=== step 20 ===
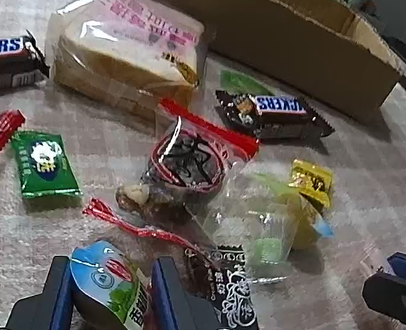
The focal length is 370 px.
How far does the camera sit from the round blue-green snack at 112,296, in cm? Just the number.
10.2
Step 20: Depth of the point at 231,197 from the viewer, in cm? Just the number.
17.5
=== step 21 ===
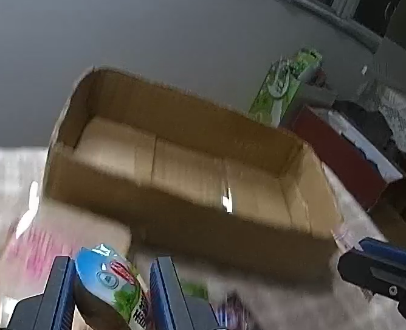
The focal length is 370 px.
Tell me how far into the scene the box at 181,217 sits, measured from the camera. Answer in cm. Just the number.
26.7
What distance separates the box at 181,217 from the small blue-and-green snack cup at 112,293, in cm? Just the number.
16.4
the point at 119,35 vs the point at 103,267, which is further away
point at 119,35
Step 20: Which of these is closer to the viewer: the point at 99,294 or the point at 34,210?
point at 99,294
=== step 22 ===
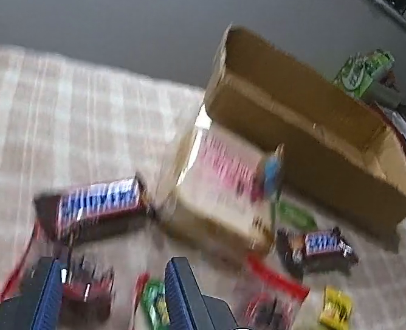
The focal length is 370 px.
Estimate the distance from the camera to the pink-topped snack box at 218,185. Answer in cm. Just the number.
25.2
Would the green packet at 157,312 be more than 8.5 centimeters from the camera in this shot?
Yes.
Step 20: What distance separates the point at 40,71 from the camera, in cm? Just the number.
18.5
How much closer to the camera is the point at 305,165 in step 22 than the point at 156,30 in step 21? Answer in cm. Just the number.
41.6
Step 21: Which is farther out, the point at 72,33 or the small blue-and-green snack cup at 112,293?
point at 72,33
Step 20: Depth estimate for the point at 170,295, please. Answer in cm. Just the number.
9.8
